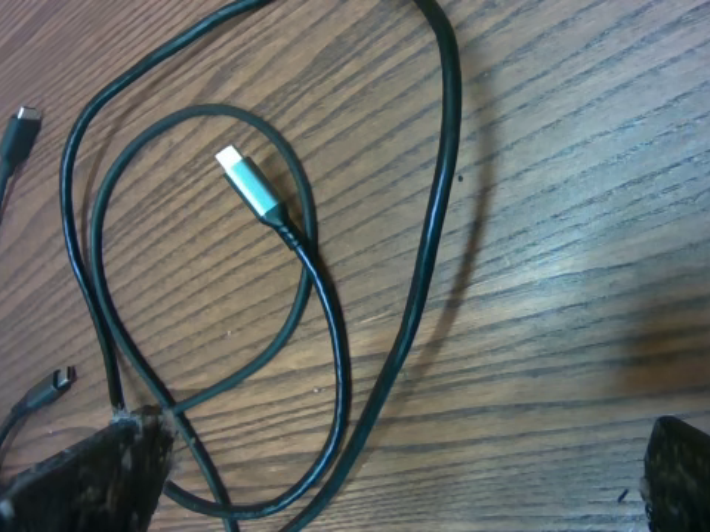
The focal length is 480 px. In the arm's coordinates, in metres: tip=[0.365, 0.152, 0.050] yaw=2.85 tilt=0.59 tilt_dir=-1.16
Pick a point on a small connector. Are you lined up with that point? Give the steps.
Small connector: pixel (24, 124)
Going straight down, the gripper lands at: (491, 378)
Offset right in the image ≈ -0.245 m
Offset up in the image ≈ 0.106 m
Image right, in the arm's axes = (cos(yaw), sin(yaw)) = (cos(2.85), sin(2.85)) = (-0.958, 0.287)
Image up, in the arm's axes = (-sin(yaw), cos(yaw)) = (-0.287, -0.958)
Move = offset right × image right + offset up × image up = -0.245 × (-0.958, 0.287) + 0.106 × (-0.287, -0.958) = (0.204, -0.172) m
New position = tip + move = (0.365, 0.152) + (0.204, -0.172) = (0.569, -0.020) m
Distance to move = √(0.204² + (-0.172)²) = 0.267 m
Lined up (within 0.02 m)? 0.267 ≥ 0.02, so no
